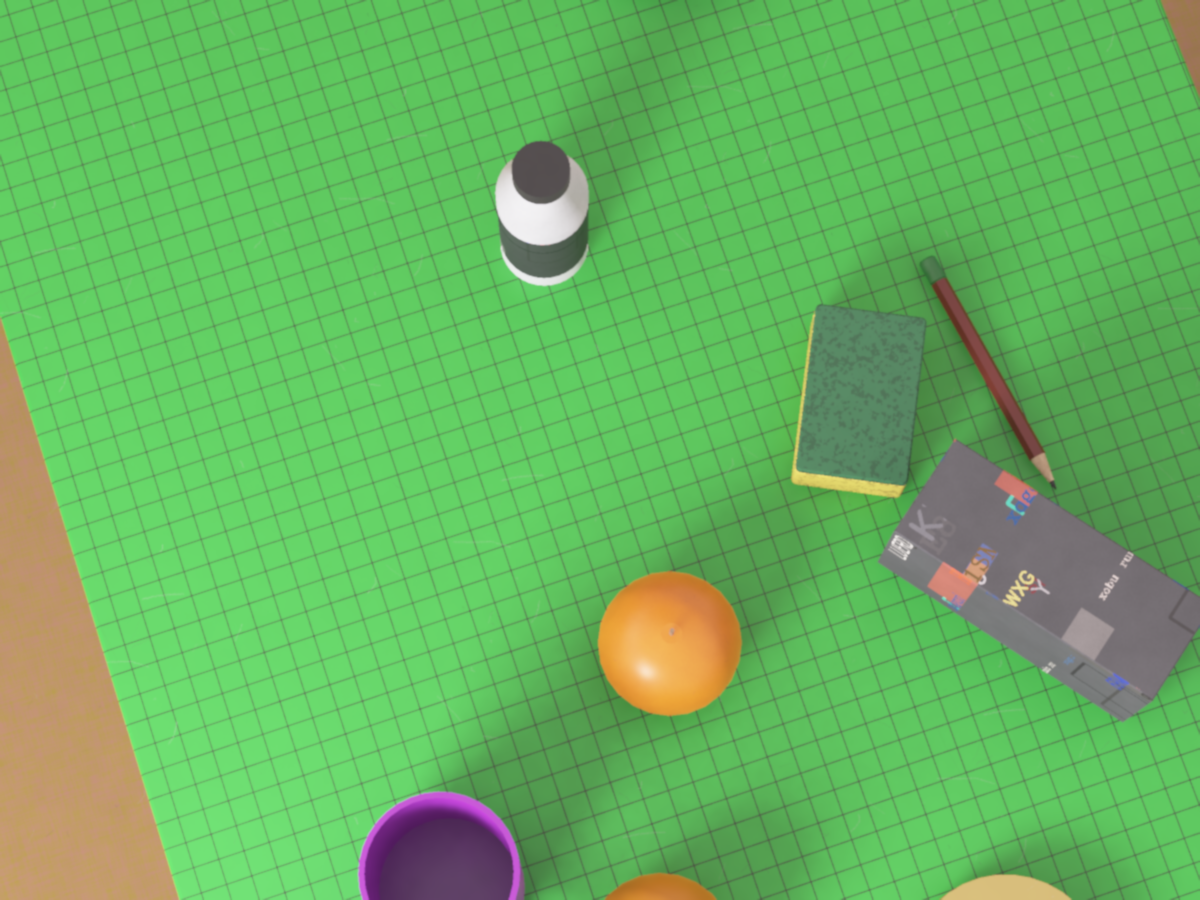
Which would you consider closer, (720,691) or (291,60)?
(720,691)

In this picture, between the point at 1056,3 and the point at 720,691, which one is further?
the point at 1056,3

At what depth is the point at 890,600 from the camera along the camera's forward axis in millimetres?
1641

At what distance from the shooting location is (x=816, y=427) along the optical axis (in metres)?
1.62

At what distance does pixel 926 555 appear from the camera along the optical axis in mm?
1560

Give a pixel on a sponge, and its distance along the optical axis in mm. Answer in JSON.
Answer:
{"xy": [859, 400], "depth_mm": 1626}

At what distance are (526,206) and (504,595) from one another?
0.22 metres

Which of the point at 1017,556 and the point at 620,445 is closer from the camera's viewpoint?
the point at 1017,556

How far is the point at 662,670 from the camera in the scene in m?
1.57

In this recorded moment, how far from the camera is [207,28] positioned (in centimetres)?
170.8

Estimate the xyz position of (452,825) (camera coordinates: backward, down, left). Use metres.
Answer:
(-1.611, 0.198, 0.078)

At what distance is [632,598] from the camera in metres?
1.58

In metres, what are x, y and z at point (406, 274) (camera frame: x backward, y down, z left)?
(-1.678, -0.096, 0.106)

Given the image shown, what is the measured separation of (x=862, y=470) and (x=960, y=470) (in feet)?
0.23

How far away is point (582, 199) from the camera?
1583 millimetres

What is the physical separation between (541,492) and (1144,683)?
340mm

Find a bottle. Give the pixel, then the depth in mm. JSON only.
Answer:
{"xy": [543, 214], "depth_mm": 1569}

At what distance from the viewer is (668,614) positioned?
1570mm

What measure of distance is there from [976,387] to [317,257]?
36.8cm
